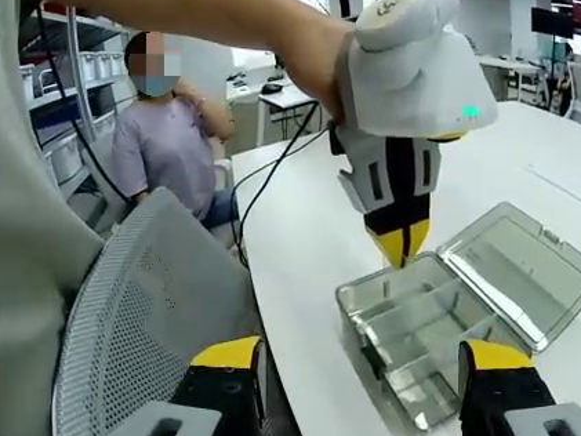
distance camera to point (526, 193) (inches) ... 15.6
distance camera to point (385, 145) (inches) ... 7.4
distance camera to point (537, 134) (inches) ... 24.0
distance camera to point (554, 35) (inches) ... 75.1
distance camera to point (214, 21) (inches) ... 7.0
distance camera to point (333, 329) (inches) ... 11.5
